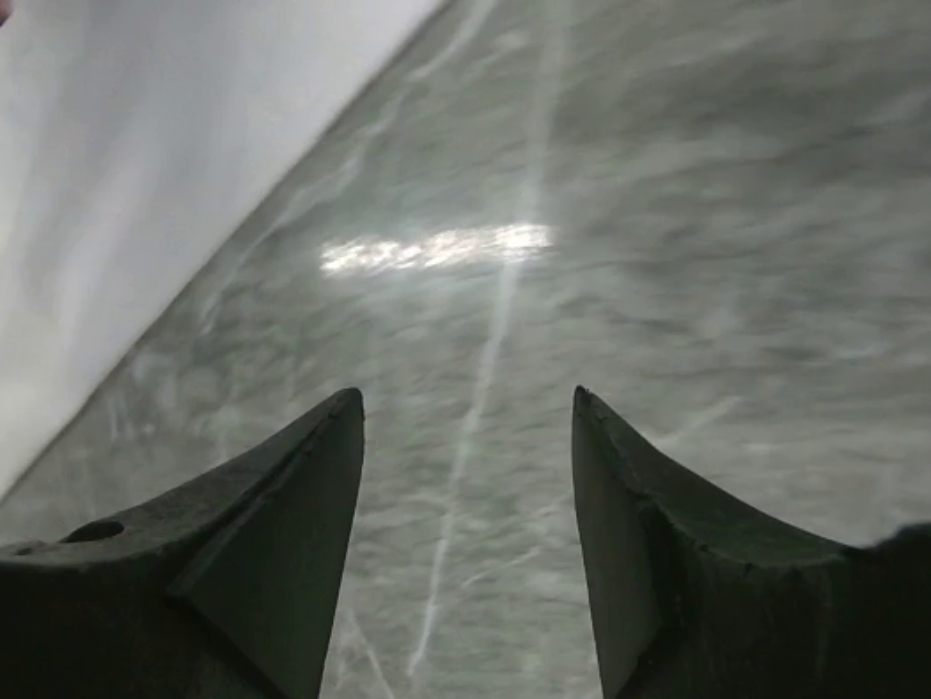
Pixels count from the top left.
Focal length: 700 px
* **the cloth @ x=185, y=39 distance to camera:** 22.1 centimeters
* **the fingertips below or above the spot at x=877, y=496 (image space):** above
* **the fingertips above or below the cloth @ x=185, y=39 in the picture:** below
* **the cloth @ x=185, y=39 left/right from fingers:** 9.3 centimeters to the left
